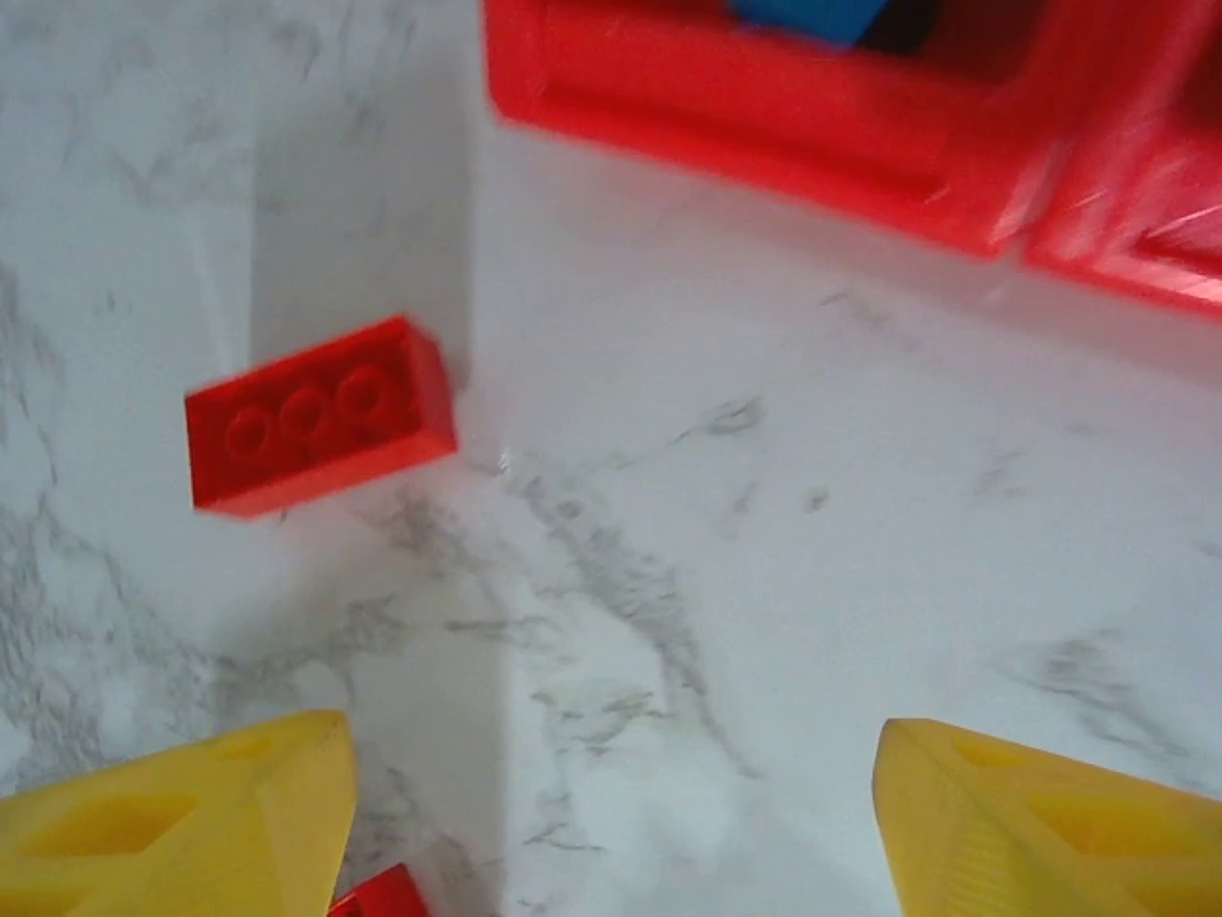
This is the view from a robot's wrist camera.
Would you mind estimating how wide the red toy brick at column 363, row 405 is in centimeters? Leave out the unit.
3

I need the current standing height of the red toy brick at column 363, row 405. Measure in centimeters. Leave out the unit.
2

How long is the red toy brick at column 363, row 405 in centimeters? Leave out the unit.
7

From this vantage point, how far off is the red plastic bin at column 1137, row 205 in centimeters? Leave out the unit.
12

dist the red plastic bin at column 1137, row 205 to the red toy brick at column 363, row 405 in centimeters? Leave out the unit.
16

